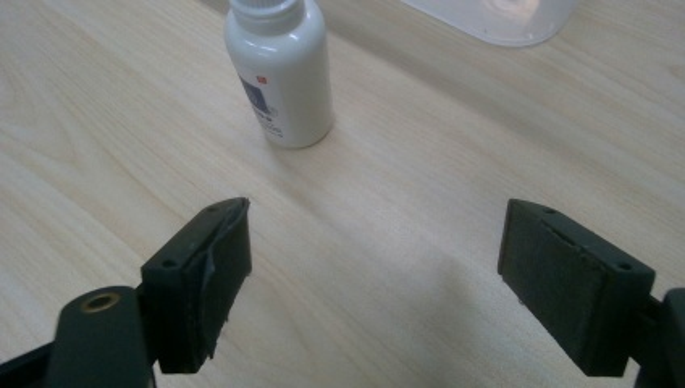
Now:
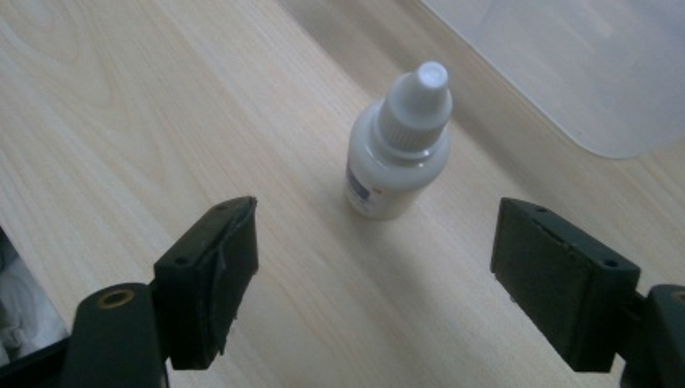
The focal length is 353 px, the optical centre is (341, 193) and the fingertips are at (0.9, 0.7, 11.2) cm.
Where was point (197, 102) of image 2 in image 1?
[105, 84]
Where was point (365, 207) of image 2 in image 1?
[276, 127]
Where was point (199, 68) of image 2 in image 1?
[103, 55]
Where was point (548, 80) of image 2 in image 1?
out of view
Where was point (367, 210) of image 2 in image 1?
[281, 133]
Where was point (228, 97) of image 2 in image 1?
[135, 74]
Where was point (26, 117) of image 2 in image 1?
out of view
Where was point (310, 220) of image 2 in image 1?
[232, 165]
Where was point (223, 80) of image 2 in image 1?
[128, 60]
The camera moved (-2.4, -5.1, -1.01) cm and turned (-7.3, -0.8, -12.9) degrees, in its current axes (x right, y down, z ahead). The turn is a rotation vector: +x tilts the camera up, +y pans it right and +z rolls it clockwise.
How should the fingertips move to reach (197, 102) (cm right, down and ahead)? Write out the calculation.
In image 1: (105, 84)
Lens distortion: small
Without the rotation = (105, 84) rotated by (7.3, 0.8, 12.9) degrees = (135, -19)
Parallax in y = -19 − 102 = -121 px
Pixels from centre = -19 − 193 = -212 px
Depth = (focal length × move down − pixels from centre × move ahead) ÷ parallax = (353 × (-5.1) − (-212) × (-1.01)) ÷ (-121) = (-1800.3 − 214.12) ÷ (-121) = -2014.42 ÷ (-121) = 16.6 cm
Right of the camera = (x − centre x) × depth ÷ focal length = (197 − 341) × 16.6 ÷ 353 = -6.8 cm
Down from the camera = (y − centre y) × depth ÷ focal length = (102 − 193) × 16.6 ÷ 353 = -4.3 cm
Offset = (right, down, depth) − fingertips = (-6.8, -4.3, 16.6) − (0.9, 0.7, 11.2) = (-7.7, -5.0, 5.4) cm
Is that point where the fingertips would close? no
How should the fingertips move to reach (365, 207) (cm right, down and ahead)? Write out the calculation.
In image 1: (276, 127)
Lens distortion: small
Without the rotation = (276, 127) rotated by (7.3, 0.8, 12.9) degrees = (301, 67)
Parallax in y = 67 − 207 = -140 px
Pixels from centre = 67 − 193 = -126 px
Depth = (focal length × move down − pixels from centre × move ahead) ÷ parallax = (353 × (-5.1) − (-126) × (-1.01)) ÷ (-140) = (-1800.3 − 127.26) ÷ (-140) = -1927.56 ÷ (-140) = 13.8 cm
Right of the camera = (x − centre x) × depth ÷ focal length = (365 − 341) × 13.8 ÷ 353 = 0.9 cm
Down from the camera = (y − centre y) × depth ÷ focal length = (207 − 193) × 13.8 ÷ 353 = 0.5 cm
Offset = (right, down, depth) − fingertips = (0.9, 0.5, 13.8) − (0.9, 0.7, 11.2) = (0.0, -0.2, 2.6) cm
Is that point where the fingertips would close? no
